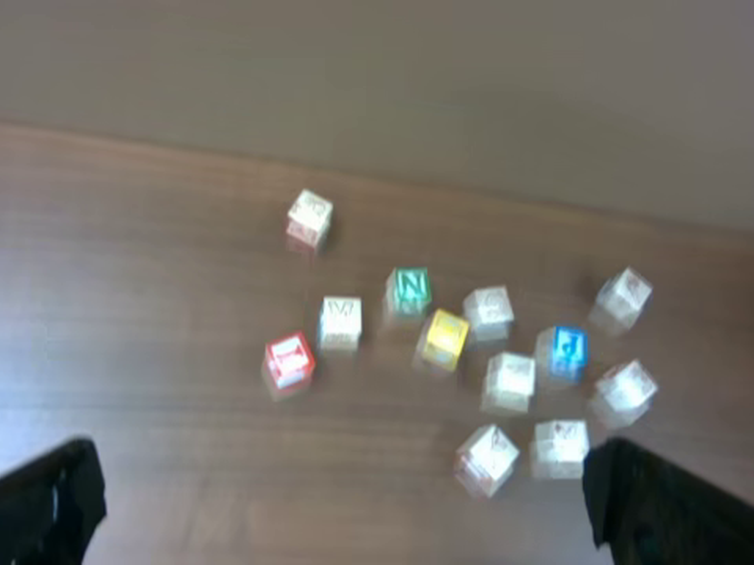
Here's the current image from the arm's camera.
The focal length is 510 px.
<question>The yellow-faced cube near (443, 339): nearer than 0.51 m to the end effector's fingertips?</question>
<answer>yes</answer>
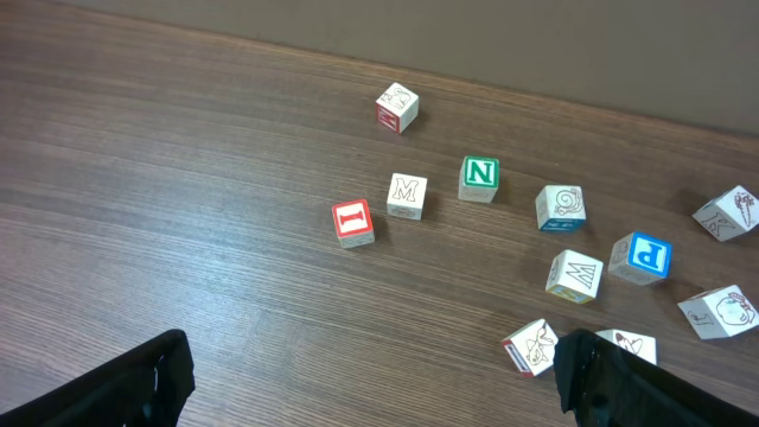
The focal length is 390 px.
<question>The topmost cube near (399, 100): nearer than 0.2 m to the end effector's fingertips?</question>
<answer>no</answer>
